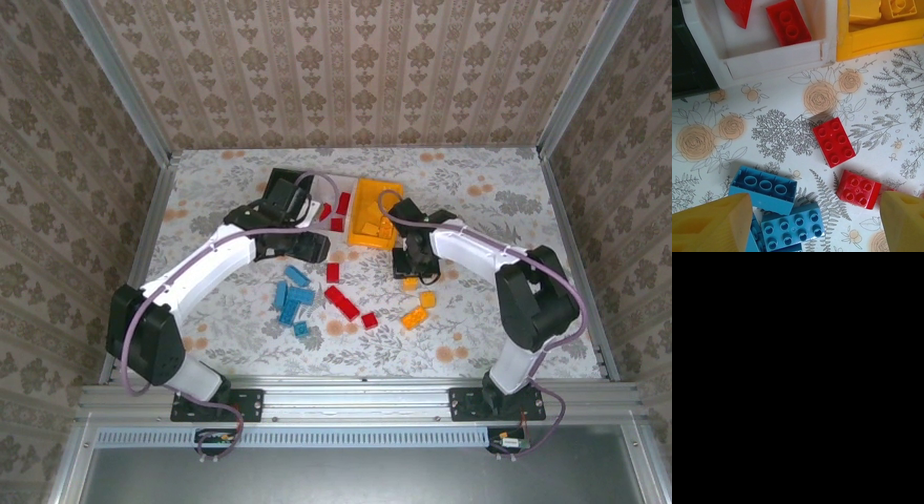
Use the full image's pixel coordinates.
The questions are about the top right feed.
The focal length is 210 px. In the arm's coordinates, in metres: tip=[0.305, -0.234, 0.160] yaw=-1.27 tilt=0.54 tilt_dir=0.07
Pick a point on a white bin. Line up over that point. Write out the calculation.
White bin: at (774, 57)
Where the gripper would land: (798, 165)
Offset right in the image ≈ -0.024 m
Offset up in the image ≈ 0.107 m
Image right, in the arm's axes = (cos(yaw), sin(yaw)) = (cos(-1.27), sin(-1.27)) = (0.296, -0.955)
Image up, in the arm's axes = (-sin(yaw), cos(yaw)) = (0.955, 0.296)
Move = offset right × image right + offset up × image up = -0.024 × (0.296, -0.955) + 0.107 × (0.955, 0.296) = (0.095, 0.055) m
Goal = tip + move = (0.305, -0.234) + (0.095, 0.055) = (0.400, -0.179) m
Length of the move = √(0.095² + 0.055²) = 0.110 m
Lined up before the move (within 0.02 m)? 0.110 ≥ 0.02, so no
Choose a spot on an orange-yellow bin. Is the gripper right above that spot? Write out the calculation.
Orange-yellow bin: at (884, 39)
Where the gripper would land: (798, 165)
Offset right in the image ≈ 0.088 m
Offset up in the image ≈ 0.133 m
Image right, in the arm's axes = (cos(yaw), sin(yaw)) = (cos(-1.27), sin(-1.27)) = (0.296, -0.955)
Image up, in the arm's axes = (-sin(yaw), cos(yaw)) = (0.955, 0.296)
Move = offset right × image right + offset up × image up = 0.088 × (0.296, -0.955) + 0.133 × (0.955, 0.296) = (0.153, -0.045) m
Goal = tip + move = (0.305, -0.234) + (0.153, -0.045) = (0.458, -0.279) m
Length of the move = √(0.153² + (-0.045)²) = 0.159 m
Lined up (within 0.02 m)? 0.159 ≥ 0.02, so no
